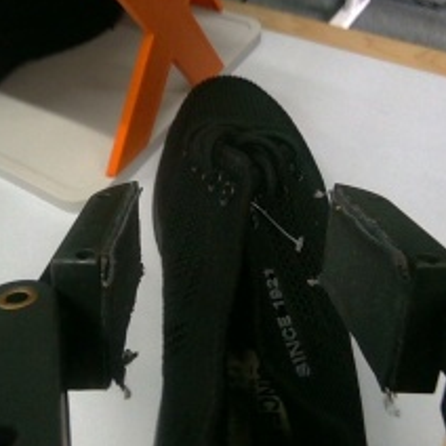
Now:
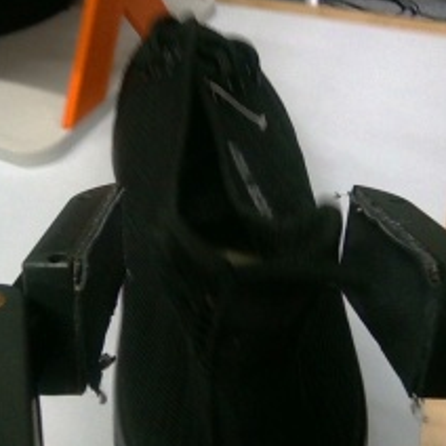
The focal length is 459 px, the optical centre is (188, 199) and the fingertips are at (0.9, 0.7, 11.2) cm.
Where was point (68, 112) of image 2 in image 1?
[112, 162]
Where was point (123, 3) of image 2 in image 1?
[173, 54]
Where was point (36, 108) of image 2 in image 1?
[81, 148]
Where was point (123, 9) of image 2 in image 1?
[172, 59]
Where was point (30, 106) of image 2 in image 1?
[75, 145]
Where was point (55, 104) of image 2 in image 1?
[100, 146]
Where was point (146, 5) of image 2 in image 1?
[194, 54]
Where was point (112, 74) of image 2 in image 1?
[158, 116]
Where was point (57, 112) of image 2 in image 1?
[102, 158]
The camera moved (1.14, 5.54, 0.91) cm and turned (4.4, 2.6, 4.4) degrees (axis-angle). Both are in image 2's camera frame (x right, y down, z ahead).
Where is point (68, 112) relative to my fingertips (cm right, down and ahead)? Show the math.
In image 1: (112, 162)
Lens distortion: small
Without the rotation = (112, 162) rotated by (-4.4, -2.6, -4.4) degrees = (89, 204)
Disparity in y = 204 - 112 = 92 px
Pixels from centre = 204 - 199 = 5 px
Depth = (focal length * move down - pixels from centre * move ahead) / disparity = (459 * 5.54 - 5 * 0.91) / 92 = (2542.86 - 4.55) / 92 = 2538.31 / 92 = 27.6 cm
Right of the camera = (x - centre x) * depth / focal length = (68 - 188) * 27.6 / 459 = -7.2 cm
Down from the camera = (y - centre y) * depth / focal length = (112 - 199) * 27.6 / 459 = -5.2 cm
From the fingertips = (right, down, depth) - fingertips = (-7.2, -5.2, 27.6) - (0.9, 0.7, 11.2) = (-8.1, -5.9, 16.4) cm
Would closing now pinch that exact spot? no
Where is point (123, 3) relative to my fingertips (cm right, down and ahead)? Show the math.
In image 1: (173, 54)
Lens distortion: small
Without the rotation = (173, 54) rotated by (-4.4, -2.6, -4.4) degrees = (143, 94)
Disparity in y = 94 - 3 = 91 px
Pixels from centre = 94 - 199 = -105 px
Depth = (focal length * move down - pixels from centre * move ahead) / disparity = (459 * 5.54 - (-105) * 0.91) / 91 = (2542.86 - (-95.55)) / 91 = 2638.41 / 91 = 29.0 cm
Right of the camera = (x - centre x) * depth / focal length = (123 - 188) * 29.0 / 459 = -4.1 cm
Down from the camera = (y - centre y) * depth / focal length = (3 - 199) * 29.0 / 459 = -12.4 cm
From the fingertips = (right, down, depth) - fingertips = (-4.1, -12.4, 29.0) - (0.9, 0.7, 11.2) = (-5.0, -13.1, 17.8) cm
Would closing now pinch that exact spot? no
